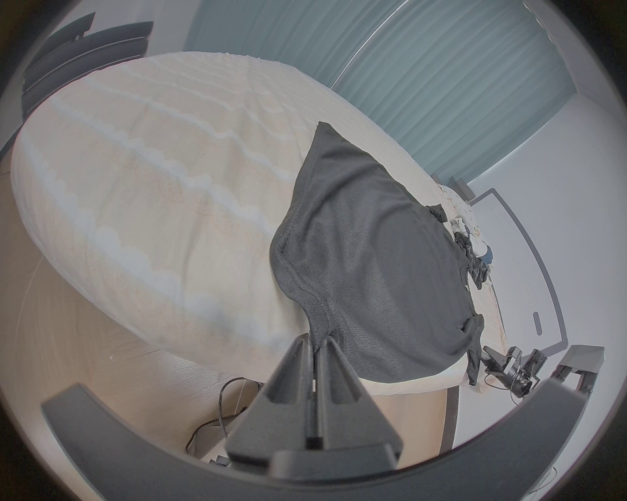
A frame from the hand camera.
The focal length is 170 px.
> Between the spot at column 396, row 367 and the spot at column 415, row 138, which is further from where the shot was taken?
spot at column 415, row 138
> How far does the spot at column 270, row 259 lie from the point of view of this shot? Use centimetres. Round it.
12
> When you look at this picture and think about how far things are from the camera, which would you say is nearer, the spot at column 321, row 125 or the spot at column 184, row 170?
spot at column 184, row 170
> Work out how far the spot at column 433, row 185 is from the camera's viewpoint. Use centimetres. Round it.
99
